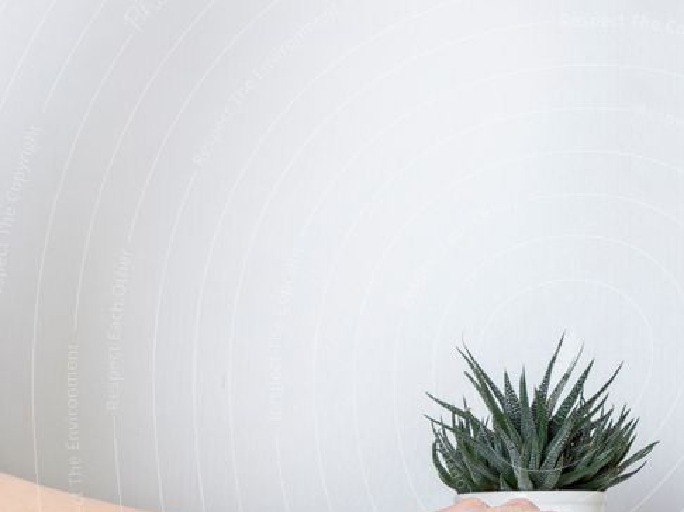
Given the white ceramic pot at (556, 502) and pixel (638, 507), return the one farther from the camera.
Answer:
Pixel (638, 507) sits farther back.
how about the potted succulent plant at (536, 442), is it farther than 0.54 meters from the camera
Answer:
Yes
